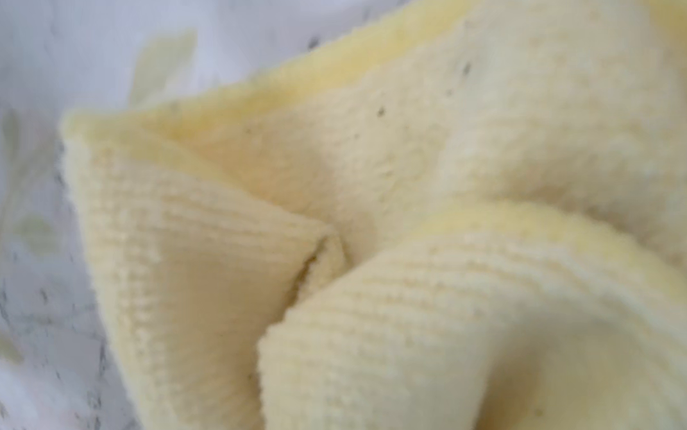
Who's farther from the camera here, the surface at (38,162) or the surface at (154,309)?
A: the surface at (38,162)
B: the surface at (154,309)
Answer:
A
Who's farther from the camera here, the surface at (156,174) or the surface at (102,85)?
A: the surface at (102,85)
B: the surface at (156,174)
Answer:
A
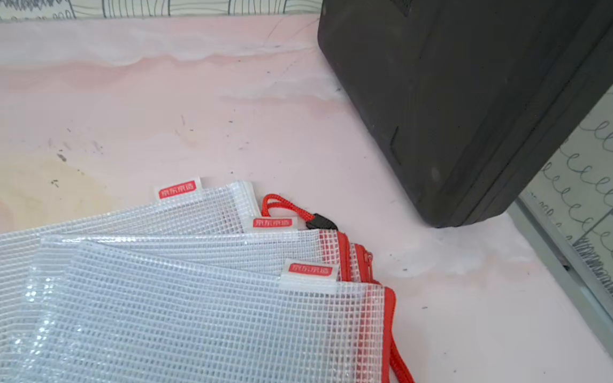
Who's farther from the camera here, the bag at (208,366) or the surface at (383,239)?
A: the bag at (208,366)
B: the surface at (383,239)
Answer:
B
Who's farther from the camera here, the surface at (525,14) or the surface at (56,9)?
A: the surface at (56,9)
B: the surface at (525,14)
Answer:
A
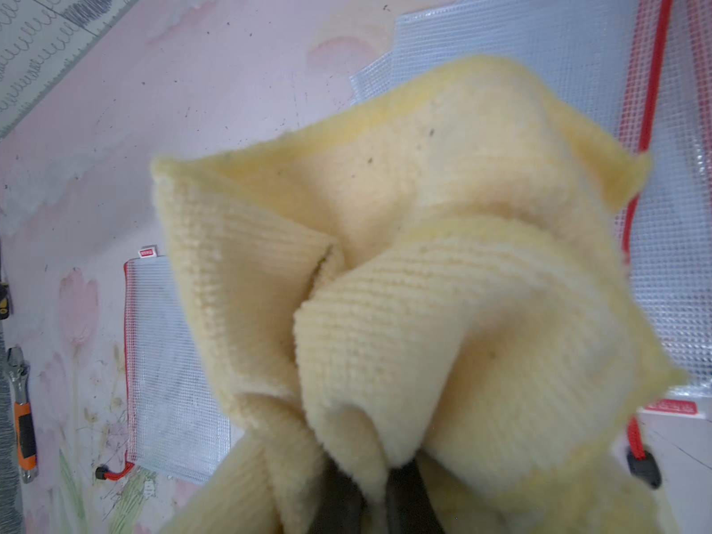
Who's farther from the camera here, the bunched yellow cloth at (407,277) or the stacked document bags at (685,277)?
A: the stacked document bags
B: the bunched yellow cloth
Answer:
A
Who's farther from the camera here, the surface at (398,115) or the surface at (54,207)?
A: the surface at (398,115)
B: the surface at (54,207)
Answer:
B
